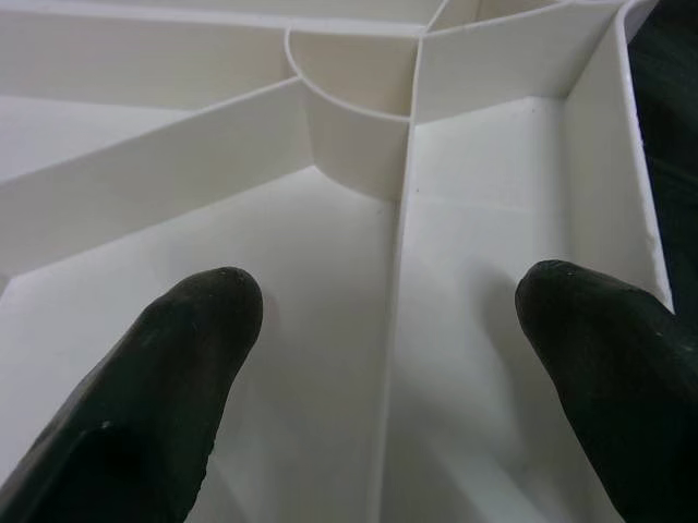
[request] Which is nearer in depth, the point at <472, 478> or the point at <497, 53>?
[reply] The point at <472, 478>.
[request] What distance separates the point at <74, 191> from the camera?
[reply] 119 millimetres.
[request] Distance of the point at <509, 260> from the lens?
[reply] 119 millimetres.
